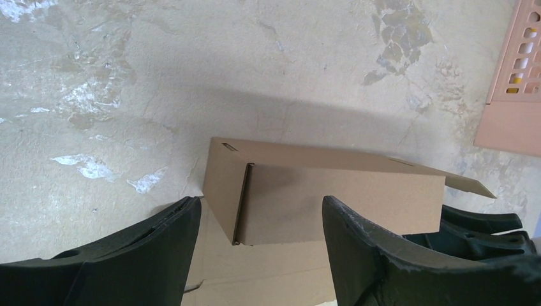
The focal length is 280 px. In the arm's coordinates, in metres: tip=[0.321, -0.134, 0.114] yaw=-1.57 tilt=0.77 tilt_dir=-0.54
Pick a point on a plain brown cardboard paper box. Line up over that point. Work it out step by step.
Plain brown cardboard paper box: pixel (267, 273)
Going straight down, the gripper lands at: (260, 201)
Offset right in the image ≈ 0.055 m
Offset up in the image ≈ -0.124 m
Image right, in the arm's axes = (cos(yaw), sin(yaw)) = (cos(-1.57), sin(-1.57)) = (0.001, -1.000)
Image up, in the arm's axes = (-sin(yaw), cos(yaw)) = (1.000, 0.001)
Move = offset right × image right + offset up × image up = 0.055 × (0.001, -1.000) + (-0.124) × (1.000, 0.001) = (-0.124, -0.055) m
New position = tip + move = (0.321, -0.134) + (-0.124, -0.055) = (0.197, -0.189) m
Distance to move = √((-0.124)² + (-0.055)²) = 0.136 m
Lined up before the move (within 0.02 m)? 0.136 ≥ 0.02, so no
